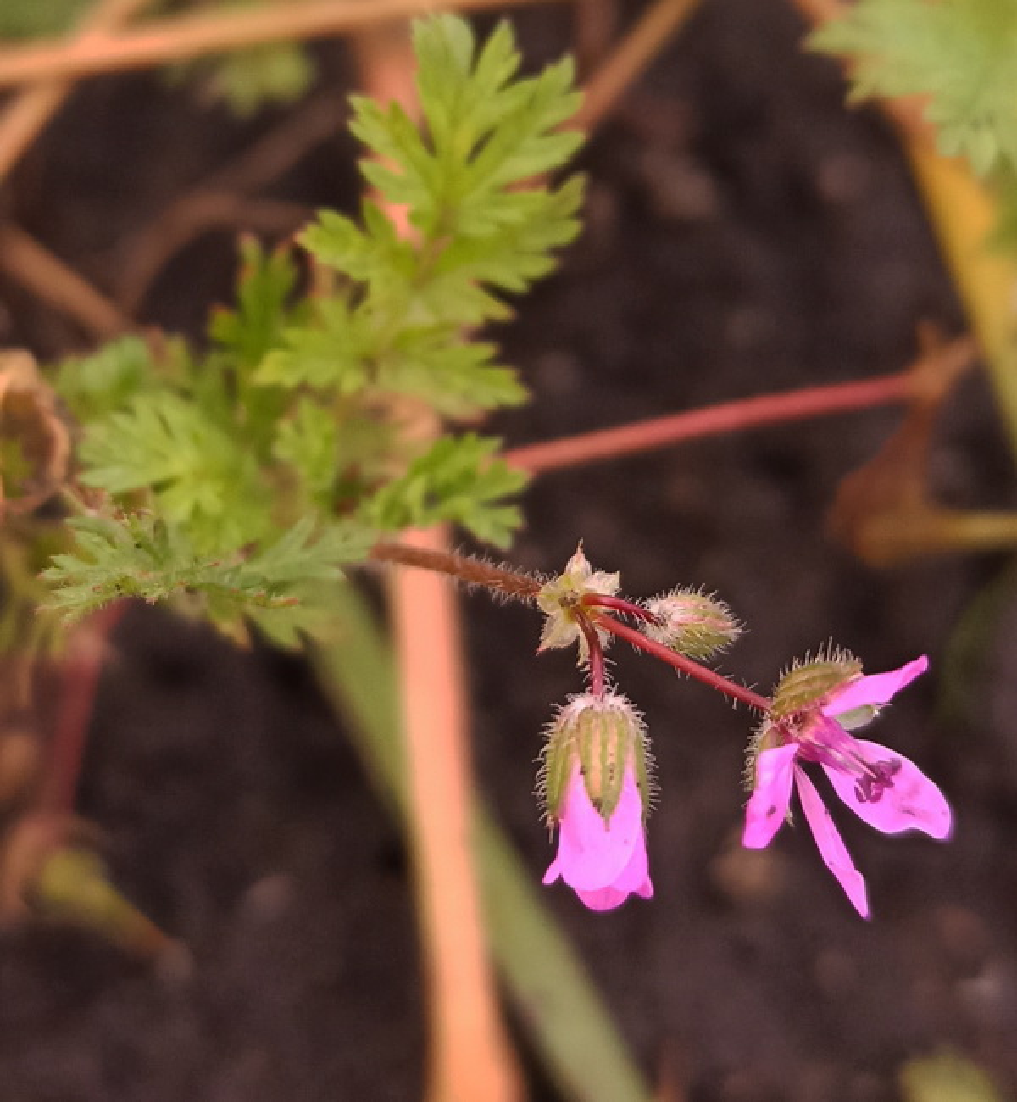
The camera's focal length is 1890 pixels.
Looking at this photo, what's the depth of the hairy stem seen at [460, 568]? ~91 millimetres
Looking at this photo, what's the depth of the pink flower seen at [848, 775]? ~84 millimetres
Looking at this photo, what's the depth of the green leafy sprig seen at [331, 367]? ~98 millimetres
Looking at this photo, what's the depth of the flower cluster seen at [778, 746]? ~84 millimetres
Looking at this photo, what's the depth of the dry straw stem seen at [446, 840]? ~117 millimetres
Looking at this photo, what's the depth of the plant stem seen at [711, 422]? ~112 millimetres
